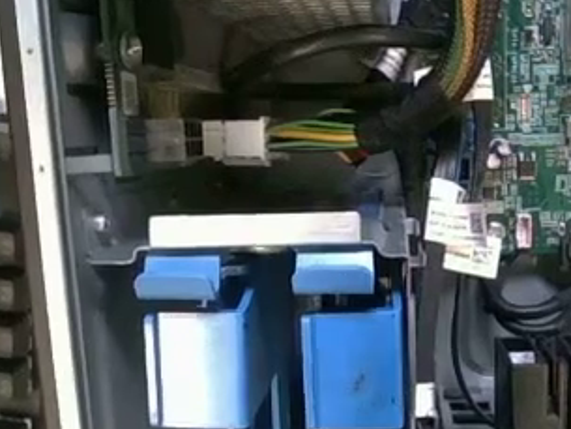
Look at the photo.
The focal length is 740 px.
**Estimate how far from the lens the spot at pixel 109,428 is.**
~16.6 cm

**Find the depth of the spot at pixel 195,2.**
~18.9 cm

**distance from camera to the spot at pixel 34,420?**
~32.4 cm

